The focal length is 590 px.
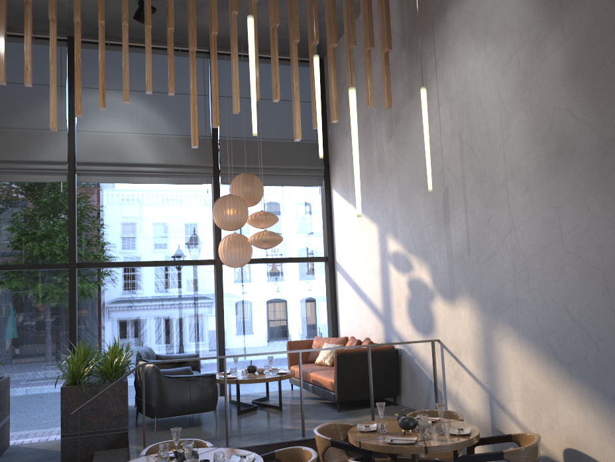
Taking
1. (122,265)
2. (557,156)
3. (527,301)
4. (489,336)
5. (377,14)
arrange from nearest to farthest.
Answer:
(557,156) < (527,301) < (489,336) < (377,14) < (122,265)

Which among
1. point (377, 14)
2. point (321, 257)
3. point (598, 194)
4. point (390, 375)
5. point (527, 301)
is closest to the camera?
point (598, 194)

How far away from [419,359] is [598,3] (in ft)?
13.6

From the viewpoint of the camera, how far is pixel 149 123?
29.2ft

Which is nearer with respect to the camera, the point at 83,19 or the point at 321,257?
the point at 83,19

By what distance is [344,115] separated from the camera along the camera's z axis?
901 centimetres

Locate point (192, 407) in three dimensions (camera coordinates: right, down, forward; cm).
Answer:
(-127, 195, 650)

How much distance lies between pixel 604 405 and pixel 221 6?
261 inches

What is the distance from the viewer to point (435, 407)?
21.4ft

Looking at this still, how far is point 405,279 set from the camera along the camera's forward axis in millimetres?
7152

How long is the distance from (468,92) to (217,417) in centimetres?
468

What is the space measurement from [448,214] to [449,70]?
151 cm

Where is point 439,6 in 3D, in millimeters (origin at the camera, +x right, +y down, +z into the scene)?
(1429, -2422, 6359)

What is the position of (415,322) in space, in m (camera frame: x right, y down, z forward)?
(1.28, 1.09, 6.92)

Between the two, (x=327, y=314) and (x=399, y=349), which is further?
(x=327, y=314)

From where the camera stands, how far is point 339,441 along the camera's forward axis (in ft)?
16.1

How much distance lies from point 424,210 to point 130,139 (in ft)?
15.1

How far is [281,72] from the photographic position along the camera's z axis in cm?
967

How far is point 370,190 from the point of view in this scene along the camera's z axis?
26.7ft

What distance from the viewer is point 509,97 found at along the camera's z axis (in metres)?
5.24

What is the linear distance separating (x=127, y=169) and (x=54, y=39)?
2.93 metres

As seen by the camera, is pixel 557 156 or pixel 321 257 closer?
pixel 557 156

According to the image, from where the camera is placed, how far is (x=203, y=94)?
9.22 meters
